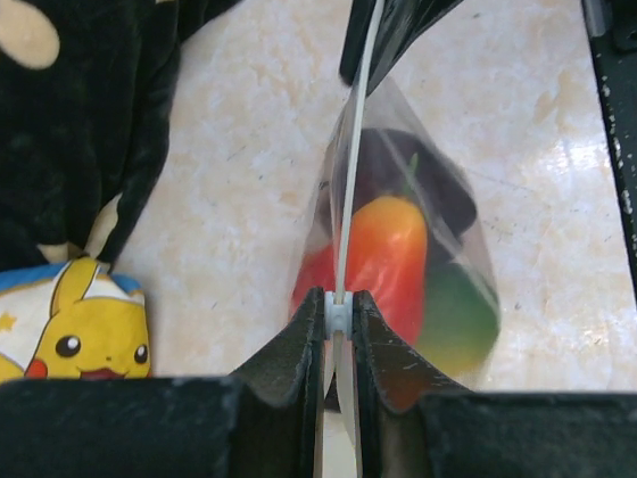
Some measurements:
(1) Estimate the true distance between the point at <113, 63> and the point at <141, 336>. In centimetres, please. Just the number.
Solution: 24.6
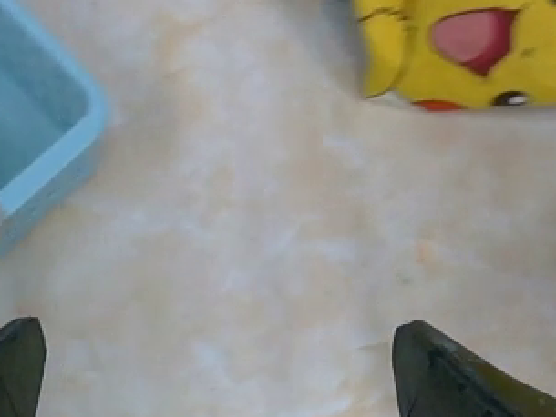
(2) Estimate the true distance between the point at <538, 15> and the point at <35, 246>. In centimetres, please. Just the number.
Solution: 27.1
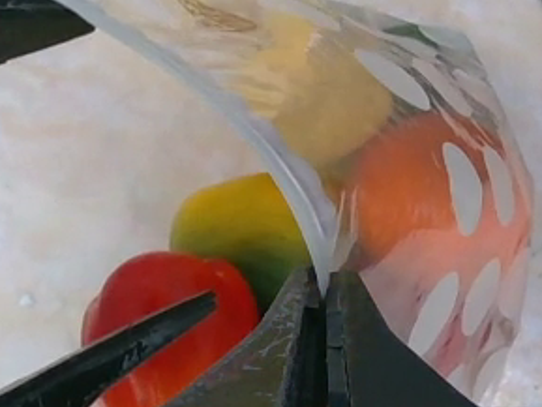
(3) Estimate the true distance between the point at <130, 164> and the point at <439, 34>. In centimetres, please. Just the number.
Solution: 18.1
